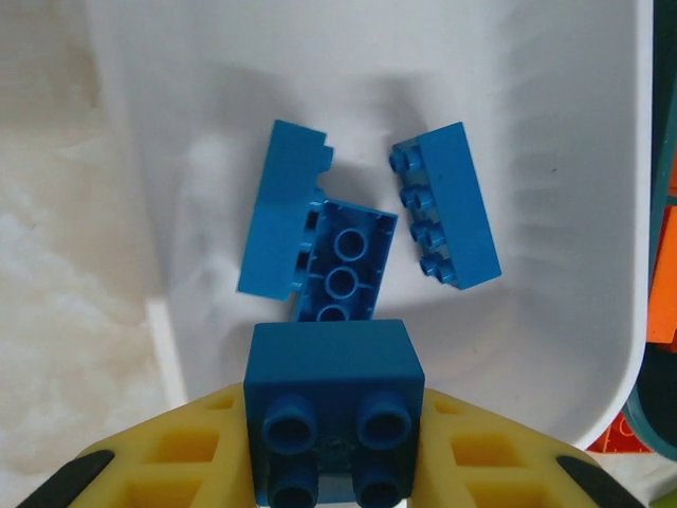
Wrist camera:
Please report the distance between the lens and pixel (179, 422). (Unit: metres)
0.07 metres.
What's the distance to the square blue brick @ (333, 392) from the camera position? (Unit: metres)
0.07 metres.
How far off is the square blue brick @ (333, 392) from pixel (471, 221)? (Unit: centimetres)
11 centimetres.
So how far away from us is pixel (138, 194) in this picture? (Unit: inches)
4 inches.
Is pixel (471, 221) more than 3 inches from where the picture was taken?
Yes.
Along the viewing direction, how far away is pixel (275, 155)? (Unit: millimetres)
147 millimetres.
